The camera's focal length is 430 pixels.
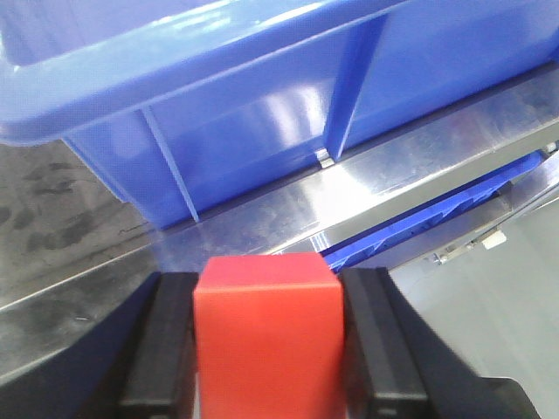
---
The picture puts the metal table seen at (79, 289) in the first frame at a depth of 249 mm.
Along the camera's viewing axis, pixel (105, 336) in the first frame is 82 mm out.
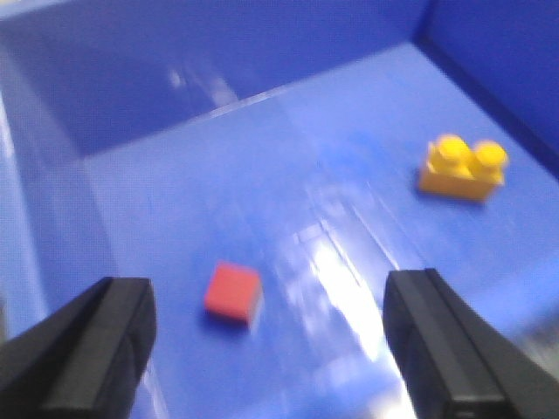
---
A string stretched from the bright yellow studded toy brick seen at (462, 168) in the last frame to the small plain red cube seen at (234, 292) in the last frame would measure 220 mm.
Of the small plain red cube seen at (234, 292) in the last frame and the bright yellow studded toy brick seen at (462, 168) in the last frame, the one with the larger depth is the bright yellow studded toy brick.
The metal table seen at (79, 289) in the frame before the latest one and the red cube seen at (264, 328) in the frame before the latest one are 188 mm apart.
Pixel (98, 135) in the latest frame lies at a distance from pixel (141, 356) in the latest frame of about 348 mm.
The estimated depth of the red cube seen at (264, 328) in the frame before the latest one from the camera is 97 mm.
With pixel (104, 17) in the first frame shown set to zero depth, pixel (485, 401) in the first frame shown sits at -269 mm.
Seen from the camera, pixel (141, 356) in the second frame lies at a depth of 107 mm.
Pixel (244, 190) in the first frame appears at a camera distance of 270 mm.
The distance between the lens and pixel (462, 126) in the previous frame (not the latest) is 292 mm.
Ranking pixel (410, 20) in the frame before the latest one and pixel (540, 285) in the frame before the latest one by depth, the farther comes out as pixel (540, 285) in the frame before the latest one.
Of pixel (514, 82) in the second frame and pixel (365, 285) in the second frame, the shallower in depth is pixel (365, 285) in the second frame.
